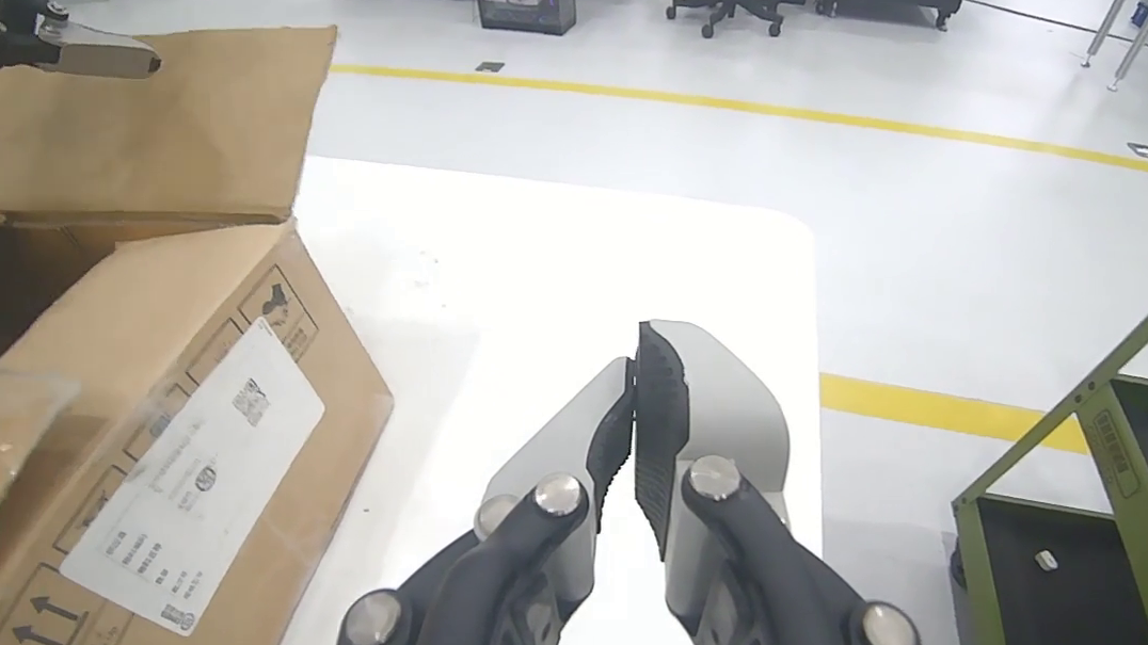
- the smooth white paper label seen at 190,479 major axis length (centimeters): 13.3
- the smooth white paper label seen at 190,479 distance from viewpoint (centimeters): 22.5
